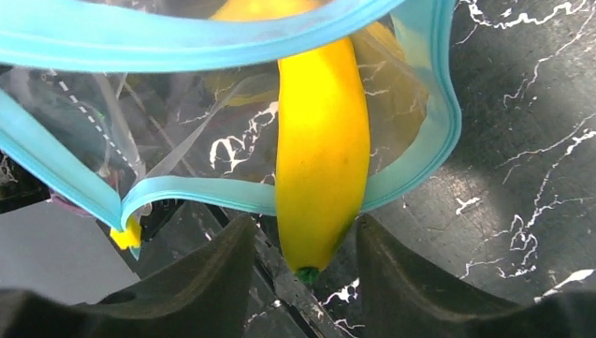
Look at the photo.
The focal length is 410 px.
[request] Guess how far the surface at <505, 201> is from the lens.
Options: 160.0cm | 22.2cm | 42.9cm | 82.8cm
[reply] 22.2cm
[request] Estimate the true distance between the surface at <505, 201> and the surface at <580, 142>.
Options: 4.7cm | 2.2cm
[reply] 4.7cm
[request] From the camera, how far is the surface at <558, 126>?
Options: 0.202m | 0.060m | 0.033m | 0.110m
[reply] 0.202m
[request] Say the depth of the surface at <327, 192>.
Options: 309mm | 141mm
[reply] 141mm
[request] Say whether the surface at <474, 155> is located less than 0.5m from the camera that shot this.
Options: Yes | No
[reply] Yes
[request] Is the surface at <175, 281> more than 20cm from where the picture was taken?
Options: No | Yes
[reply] No
